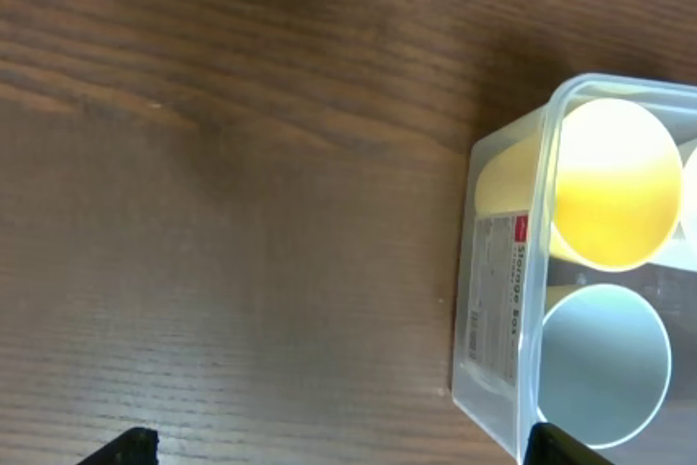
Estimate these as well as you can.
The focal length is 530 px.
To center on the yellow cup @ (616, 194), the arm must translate right.
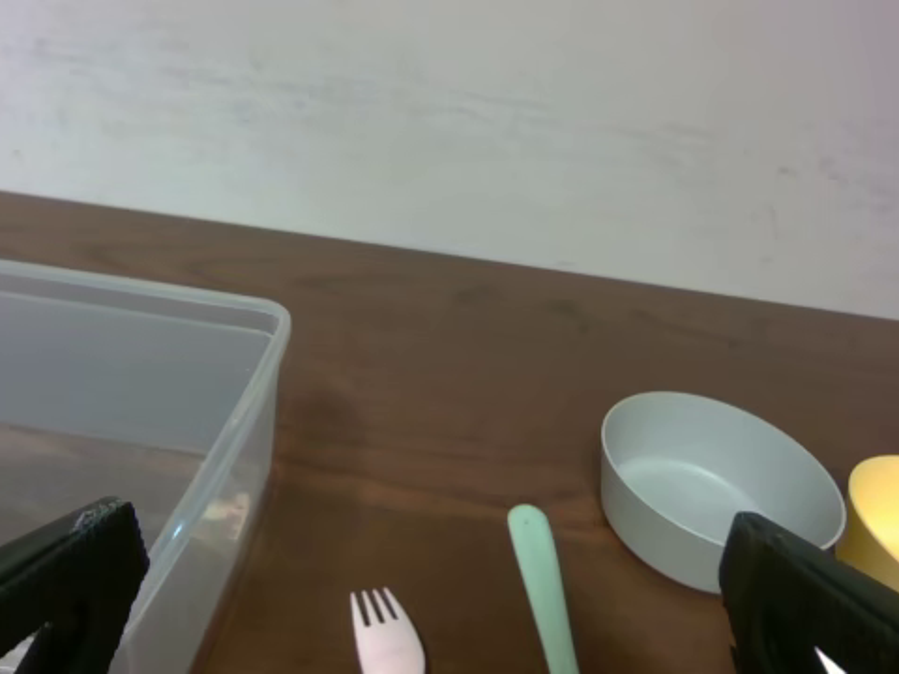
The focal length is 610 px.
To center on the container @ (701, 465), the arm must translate right.
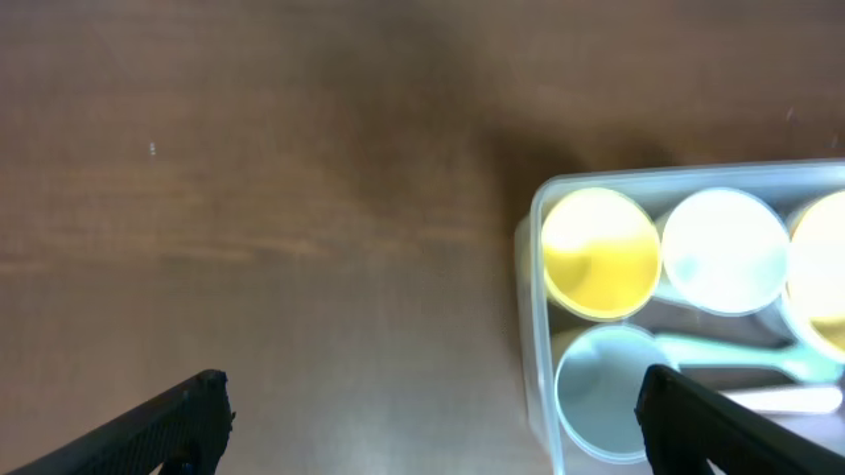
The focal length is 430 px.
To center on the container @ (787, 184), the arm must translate right.
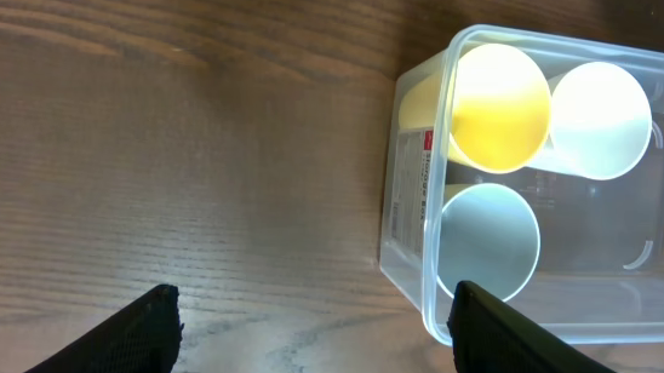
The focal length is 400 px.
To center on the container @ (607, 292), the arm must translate right.
